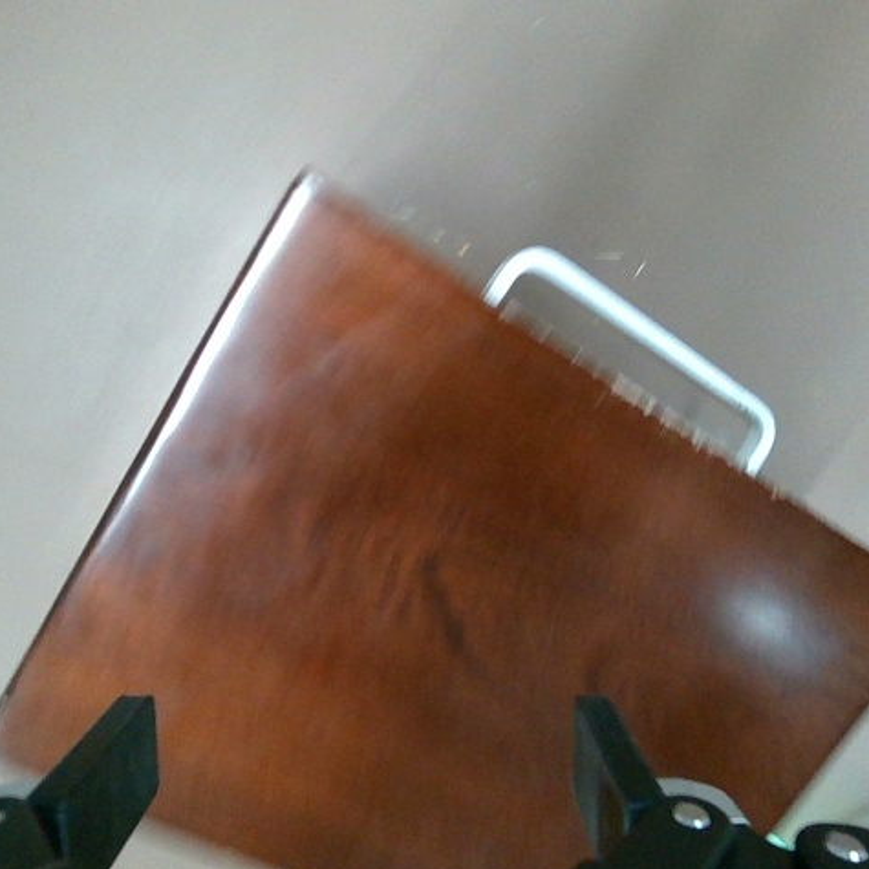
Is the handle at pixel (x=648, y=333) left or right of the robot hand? right
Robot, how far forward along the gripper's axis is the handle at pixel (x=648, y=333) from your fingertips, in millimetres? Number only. 337
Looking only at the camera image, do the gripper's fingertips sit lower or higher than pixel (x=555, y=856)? higher
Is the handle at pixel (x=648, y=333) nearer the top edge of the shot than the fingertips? yes
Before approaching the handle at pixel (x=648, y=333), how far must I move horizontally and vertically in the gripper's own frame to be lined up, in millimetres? right 175 and up 112
